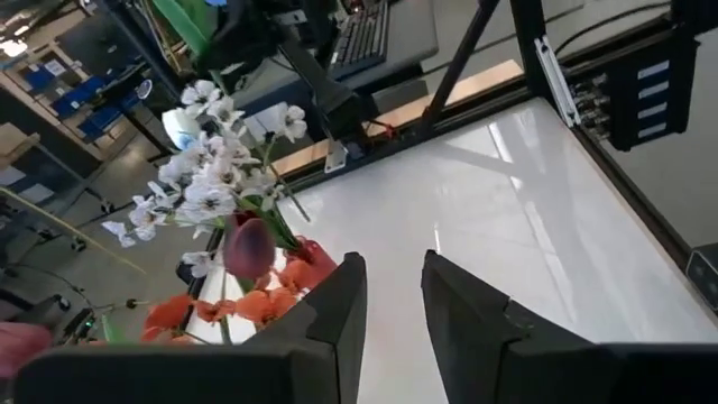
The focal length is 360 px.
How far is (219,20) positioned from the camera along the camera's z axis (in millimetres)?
352

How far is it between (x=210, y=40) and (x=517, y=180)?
1.449 ft

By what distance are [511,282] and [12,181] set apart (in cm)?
489.2

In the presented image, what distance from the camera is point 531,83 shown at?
634 mm

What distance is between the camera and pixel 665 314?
1.126 feet

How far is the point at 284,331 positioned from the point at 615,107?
30.64 inches

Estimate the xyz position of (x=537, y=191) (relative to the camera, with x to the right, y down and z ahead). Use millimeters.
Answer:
(247, -20, 510)

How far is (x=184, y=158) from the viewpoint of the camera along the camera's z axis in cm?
32.9

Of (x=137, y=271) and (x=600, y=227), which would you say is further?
(x=137, y=271)

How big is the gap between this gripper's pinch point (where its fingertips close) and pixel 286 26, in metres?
0.333

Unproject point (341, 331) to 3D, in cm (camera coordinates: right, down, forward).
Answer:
(-0.4, 2.2, 6.3)

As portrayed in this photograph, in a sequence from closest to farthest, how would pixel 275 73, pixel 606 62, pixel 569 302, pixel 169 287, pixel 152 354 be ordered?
pixel 152 354, pixel 569 302, pixel 606 62, pixel 275 73, pixel 169 287

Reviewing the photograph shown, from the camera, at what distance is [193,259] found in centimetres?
31.2

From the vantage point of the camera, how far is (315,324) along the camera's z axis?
0.064m

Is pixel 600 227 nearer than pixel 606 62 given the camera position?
Yes

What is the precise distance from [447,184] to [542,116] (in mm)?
200

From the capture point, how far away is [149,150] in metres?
4.594

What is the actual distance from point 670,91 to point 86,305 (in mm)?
3474

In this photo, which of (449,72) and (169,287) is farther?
(169,287)

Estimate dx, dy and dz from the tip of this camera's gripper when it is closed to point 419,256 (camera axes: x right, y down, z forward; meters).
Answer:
(0.072, 0.055, 0.420)

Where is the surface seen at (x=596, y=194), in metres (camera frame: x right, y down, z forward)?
(0.302, -0.014, 0.465)

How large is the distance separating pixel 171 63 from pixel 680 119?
4.073ft

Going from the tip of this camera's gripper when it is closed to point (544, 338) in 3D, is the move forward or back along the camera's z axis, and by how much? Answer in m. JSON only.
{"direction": "back", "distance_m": 0.050}

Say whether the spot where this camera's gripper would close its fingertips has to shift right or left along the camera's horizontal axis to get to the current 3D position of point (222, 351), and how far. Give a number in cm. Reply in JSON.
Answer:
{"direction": "left", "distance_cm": 2.4}

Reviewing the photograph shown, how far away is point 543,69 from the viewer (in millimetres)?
598

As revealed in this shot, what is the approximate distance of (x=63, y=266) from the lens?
3.411 m

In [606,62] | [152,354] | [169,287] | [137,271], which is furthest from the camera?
[137,271]
